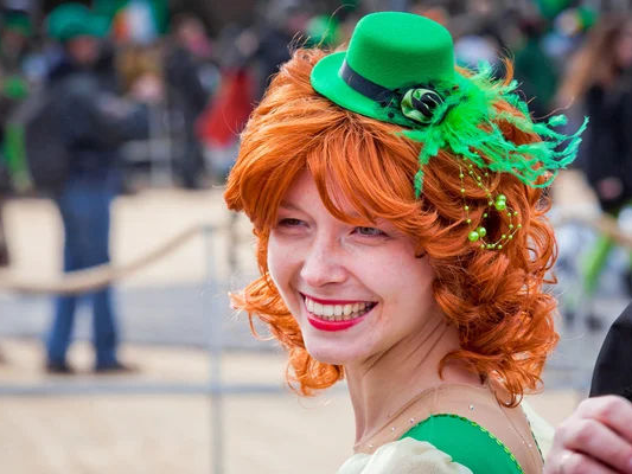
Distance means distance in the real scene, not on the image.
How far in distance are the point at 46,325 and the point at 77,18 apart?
271 cm

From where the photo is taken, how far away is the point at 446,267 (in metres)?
2.85

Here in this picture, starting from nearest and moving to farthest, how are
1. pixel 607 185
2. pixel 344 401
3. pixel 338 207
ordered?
1. pixel 338 207
2. pixel 344 401
3. pixel 607 185

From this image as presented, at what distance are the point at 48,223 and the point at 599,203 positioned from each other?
34.1 ft

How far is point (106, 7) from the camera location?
31534 millimetres

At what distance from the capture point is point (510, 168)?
9.40 feet

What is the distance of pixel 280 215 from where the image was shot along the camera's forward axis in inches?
115

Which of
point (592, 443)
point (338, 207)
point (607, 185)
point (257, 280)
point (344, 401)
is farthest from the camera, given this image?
point (607, 185)

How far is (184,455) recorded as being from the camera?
8712 mm

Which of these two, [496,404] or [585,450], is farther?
[496,404]

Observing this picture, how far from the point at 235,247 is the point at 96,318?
2.99 metres

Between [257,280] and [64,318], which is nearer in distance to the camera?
[257,280]

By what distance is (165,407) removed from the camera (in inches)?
397

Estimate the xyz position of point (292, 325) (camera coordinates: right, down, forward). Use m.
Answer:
(-0.04, 0.16, 3.43)

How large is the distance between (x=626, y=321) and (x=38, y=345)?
33.8ft

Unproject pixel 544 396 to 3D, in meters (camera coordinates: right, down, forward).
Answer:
(1.19, 0.83, 9.57)

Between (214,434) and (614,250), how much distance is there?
4807mm

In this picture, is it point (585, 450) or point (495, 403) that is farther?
point (495, 403)

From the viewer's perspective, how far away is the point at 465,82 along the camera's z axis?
9.86 ft

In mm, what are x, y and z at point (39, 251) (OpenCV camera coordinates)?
(-2690, 144, 17943)

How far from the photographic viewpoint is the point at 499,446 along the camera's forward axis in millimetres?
2647

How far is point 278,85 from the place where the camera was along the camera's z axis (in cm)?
314

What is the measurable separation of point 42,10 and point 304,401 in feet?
87.2
